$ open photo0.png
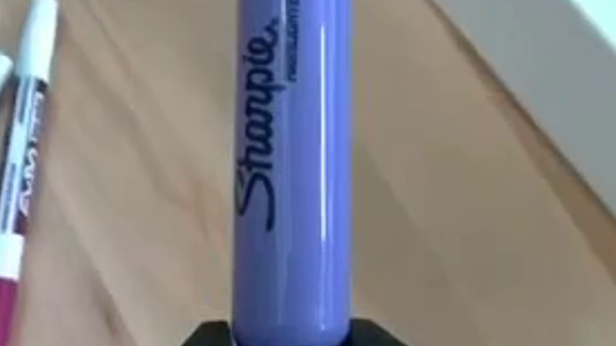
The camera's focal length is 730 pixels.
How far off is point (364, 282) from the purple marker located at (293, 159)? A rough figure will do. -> ~125 millimeters
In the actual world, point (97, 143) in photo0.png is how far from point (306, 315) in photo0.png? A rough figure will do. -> ~142 millimeters
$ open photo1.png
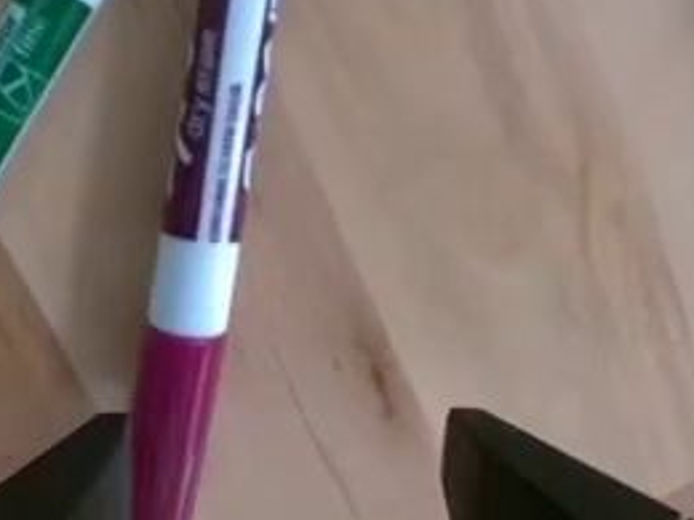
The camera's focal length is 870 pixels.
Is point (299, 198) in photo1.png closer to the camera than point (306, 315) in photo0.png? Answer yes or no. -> no
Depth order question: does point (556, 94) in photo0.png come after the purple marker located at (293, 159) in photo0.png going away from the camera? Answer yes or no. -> yes
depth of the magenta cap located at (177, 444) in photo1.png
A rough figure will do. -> ~120 millimeters
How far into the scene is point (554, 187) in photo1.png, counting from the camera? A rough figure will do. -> ~134 millimeters
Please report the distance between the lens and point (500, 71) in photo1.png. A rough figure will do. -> ~128 millimeters
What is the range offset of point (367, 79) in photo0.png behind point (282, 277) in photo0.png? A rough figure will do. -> ~141 millimeters
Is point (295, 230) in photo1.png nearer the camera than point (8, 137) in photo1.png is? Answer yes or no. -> no
